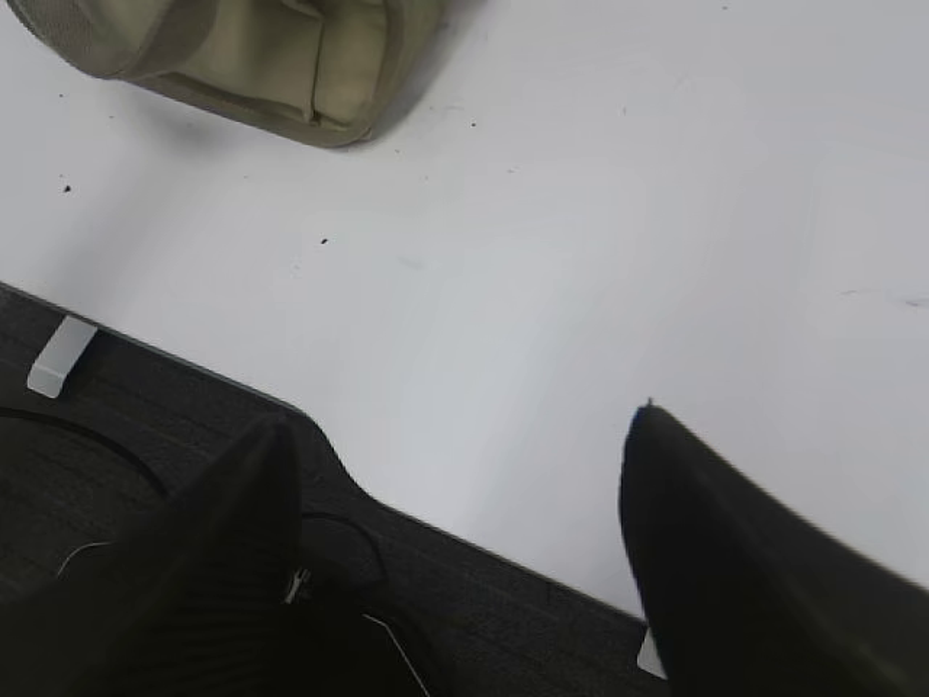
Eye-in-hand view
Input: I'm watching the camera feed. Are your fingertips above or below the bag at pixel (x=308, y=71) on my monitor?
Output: Below
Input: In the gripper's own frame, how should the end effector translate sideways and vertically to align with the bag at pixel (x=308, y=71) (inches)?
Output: 2.8in to the left, 1.5in up
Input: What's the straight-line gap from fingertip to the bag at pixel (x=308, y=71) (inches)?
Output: About 11.5in
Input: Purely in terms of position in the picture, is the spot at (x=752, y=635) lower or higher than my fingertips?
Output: Lower
